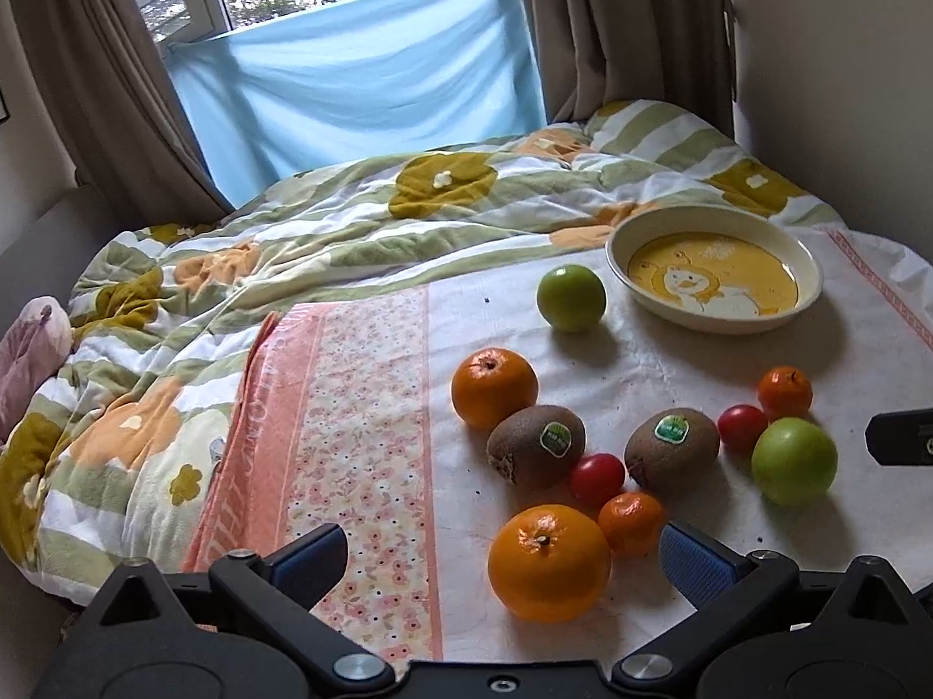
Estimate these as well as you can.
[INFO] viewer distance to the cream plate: 42 cm
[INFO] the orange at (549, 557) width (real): 6 cm
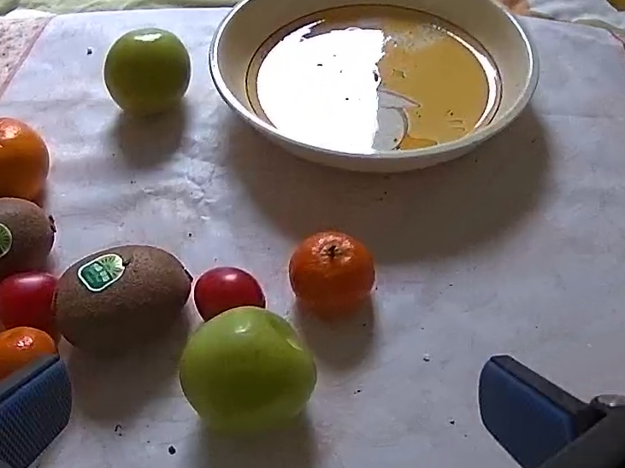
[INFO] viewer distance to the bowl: 38 cm
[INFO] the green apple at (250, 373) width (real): 5 cm
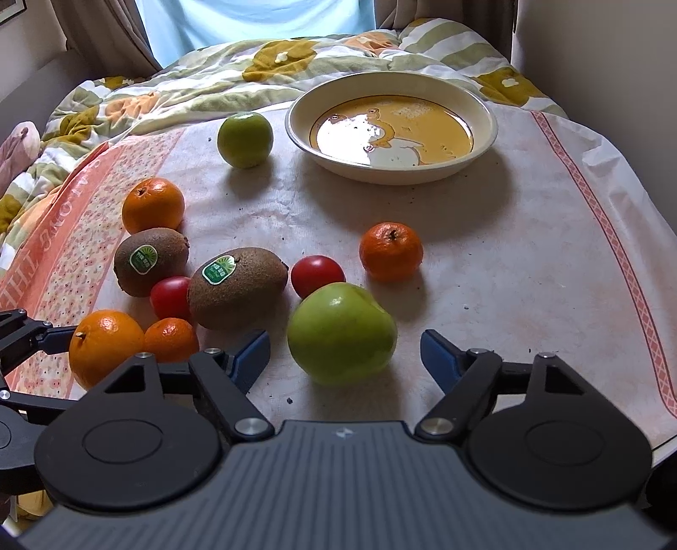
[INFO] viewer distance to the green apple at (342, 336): 14 cm
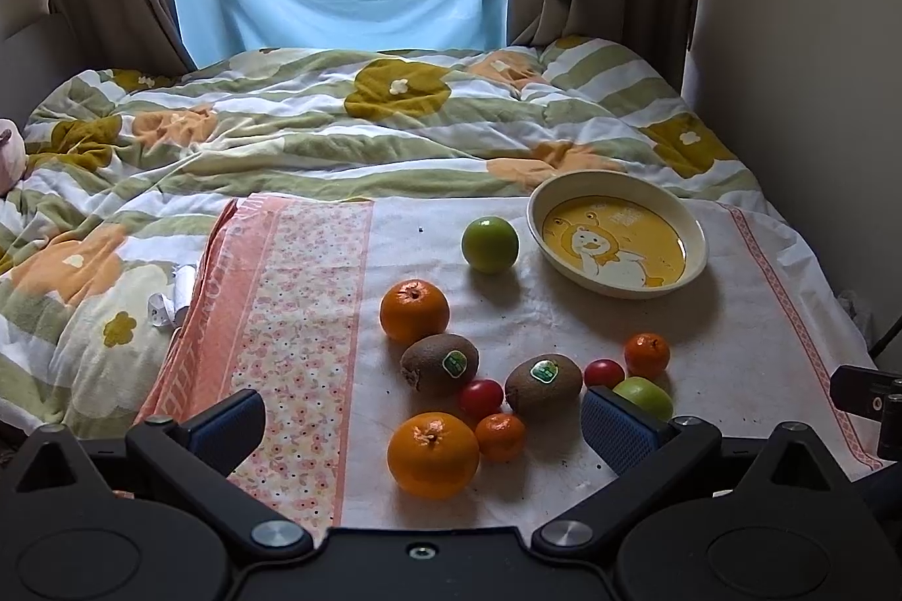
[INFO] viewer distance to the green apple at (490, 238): 46 cm
